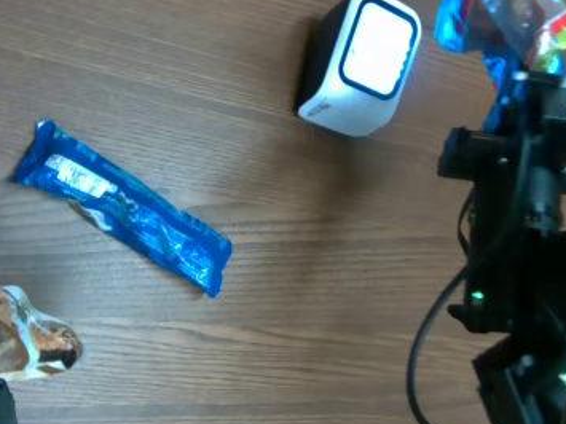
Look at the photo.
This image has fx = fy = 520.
Distance between the point at (53, 254) and the point at (477, 86) please
Options: 55.6 centimetres | 112.8 centimetres
55.6 centimetres
please estimate depth for the point at (480, 266)
Options: 16.3 centimetres | 70.3 centimetres | 146.1 centimetres | 33.9 centimetres
33.9 centimetres
Could you estimate how far the point at (298, 412) is from the camera?
Options: 51.8 centimetres | 85.2 centimetres
51.8 centimetres
Which is the closer of the two, the point at (107, 117) or the point at (469, 85)?
Options: the point at (107, 117) | the point at (469, 85)
the point at (107, 117)
